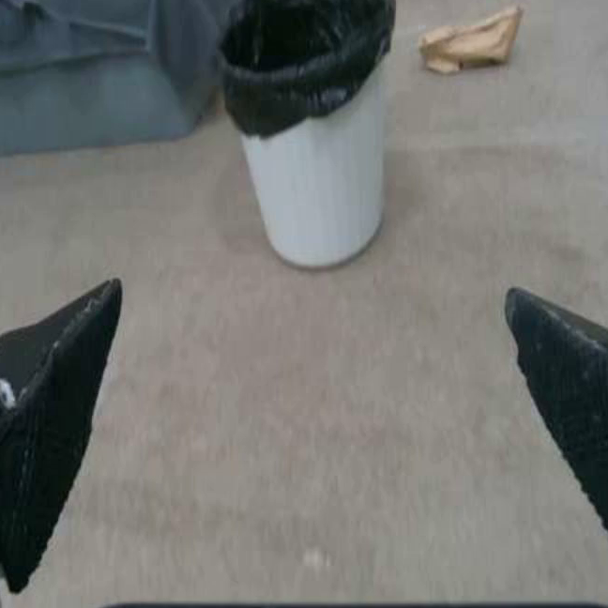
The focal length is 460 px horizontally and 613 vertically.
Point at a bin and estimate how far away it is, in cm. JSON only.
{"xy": [312, 125], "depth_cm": 58.6}
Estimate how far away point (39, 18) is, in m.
0.988
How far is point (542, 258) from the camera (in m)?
0.645
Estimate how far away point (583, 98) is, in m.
0.838
